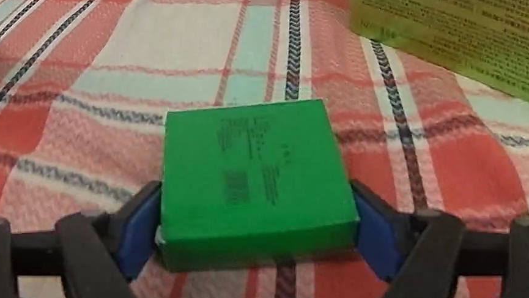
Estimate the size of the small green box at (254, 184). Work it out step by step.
Actual span ≈ 5.3 cm
Endpoints: (161, 193), (348, 176)
Span in pixels = √((348 − 161)² + (193 − 176)²) = 188 px
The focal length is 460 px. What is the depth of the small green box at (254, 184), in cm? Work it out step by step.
Depth = focal length × actual span / span in pixels = 460 × 5.3 / 188 = 13.0 cm
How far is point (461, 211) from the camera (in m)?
0.148
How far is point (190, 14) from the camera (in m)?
0.278
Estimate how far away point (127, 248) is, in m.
0.097
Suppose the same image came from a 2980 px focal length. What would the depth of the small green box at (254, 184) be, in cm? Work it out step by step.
Depth = focal length × actual span / span in pixels = 2980 × 5.3 / 188 = 84.0 cm
